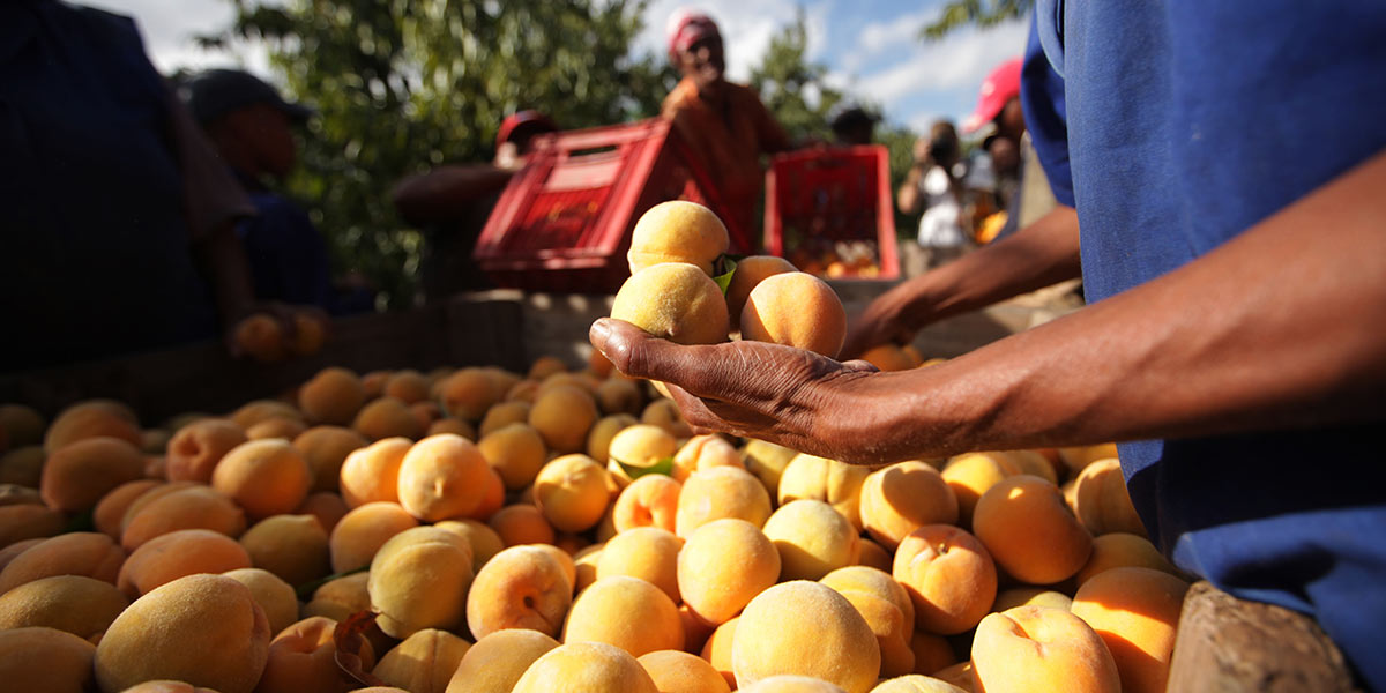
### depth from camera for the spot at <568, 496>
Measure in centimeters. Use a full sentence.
The distance between the lens and the spot at <568, 496> is 96.4 cm.

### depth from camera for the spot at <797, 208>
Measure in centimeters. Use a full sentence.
The distance between the lens and the spot at <797, 208> is 272.4 cm.

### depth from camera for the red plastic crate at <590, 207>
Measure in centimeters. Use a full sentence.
The distance between the lens and the red plastic crate at <590, 207> is 159.6 cm.

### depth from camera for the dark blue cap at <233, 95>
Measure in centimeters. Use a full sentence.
The distance between the lens and the dark blue cap at <233, 95> is 191.8 cm.

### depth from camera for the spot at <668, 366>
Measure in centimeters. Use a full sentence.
The distance between the lens and the spot at <668, 366> is 65.9 cm.

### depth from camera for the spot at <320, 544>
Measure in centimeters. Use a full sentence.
The distance between the lens and the spot at <320, 544> is 93.0 cm.

